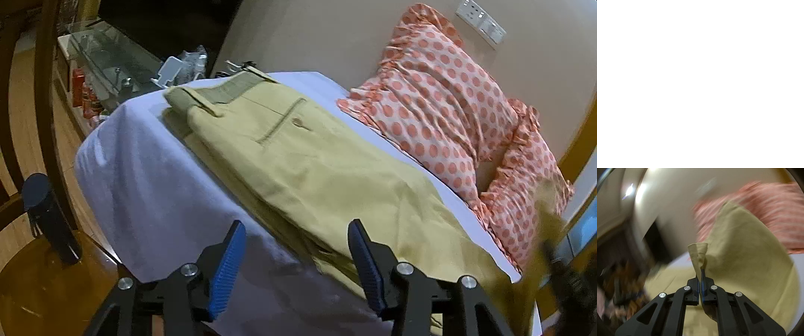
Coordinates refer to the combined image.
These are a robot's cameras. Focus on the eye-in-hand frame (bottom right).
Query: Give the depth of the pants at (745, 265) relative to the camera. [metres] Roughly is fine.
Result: approx. 0.13 m
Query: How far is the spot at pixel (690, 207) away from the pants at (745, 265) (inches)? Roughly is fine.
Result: approx. 28 in
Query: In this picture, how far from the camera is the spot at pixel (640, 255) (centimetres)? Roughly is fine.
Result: approx. 194 cm
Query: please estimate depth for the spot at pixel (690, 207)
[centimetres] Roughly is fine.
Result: approx. 66 cm
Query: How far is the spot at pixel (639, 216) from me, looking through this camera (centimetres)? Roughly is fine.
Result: approx. 145 cm
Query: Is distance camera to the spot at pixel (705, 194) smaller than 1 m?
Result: yes
